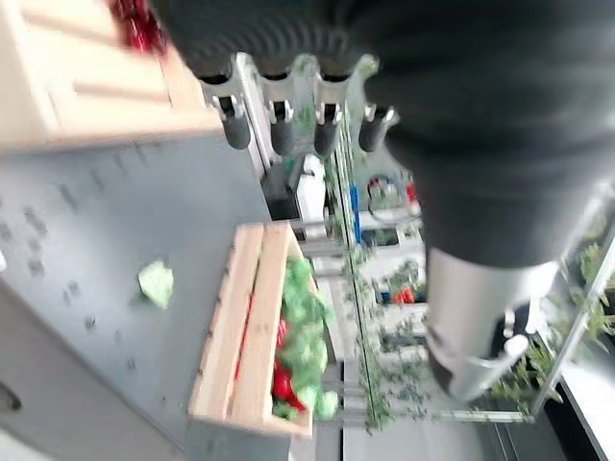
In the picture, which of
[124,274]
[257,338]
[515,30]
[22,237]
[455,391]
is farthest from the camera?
[257,338]

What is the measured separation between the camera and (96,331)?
34.6 cm

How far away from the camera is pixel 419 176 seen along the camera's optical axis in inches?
2.88

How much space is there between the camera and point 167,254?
466 millimetres

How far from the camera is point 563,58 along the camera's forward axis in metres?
0.05

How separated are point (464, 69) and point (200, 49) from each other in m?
0.06

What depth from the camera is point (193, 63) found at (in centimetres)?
7.9

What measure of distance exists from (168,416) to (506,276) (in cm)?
49.9

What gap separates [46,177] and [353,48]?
37.3 centimetres

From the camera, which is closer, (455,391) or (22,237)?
(455,391)

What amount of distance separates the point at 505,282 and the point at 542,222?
1.9 centimetres

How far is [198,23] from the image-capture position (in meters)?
0.07

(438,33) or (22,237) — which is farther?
(22,237)

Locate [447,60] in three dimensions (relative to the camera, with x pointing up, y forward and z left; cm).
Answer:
(3.4, 5.4, -2.4)

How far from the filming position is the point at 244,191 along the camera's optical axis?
0.79 metres

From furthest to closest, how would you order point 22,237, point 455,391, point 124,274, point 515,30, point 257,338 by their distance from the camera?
point 257,338
point 124,274
point 22,237
point 455,391
point 515,30

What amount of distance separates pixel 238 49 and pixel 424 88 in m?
0.04

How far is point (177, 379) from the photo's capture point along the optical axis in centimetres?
46.0

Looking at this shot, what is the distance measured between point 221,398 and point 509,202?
534mm

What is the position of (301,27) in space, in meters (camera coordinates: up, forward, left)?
(0.048, 0.065, 0.003)

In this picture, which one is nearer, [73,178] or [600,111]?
[600,111]

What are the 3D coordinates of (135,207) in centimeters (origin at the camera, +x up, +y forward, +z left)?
(5.5, 41.4, 24.4)

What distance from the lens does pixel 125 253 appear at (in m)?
0.39
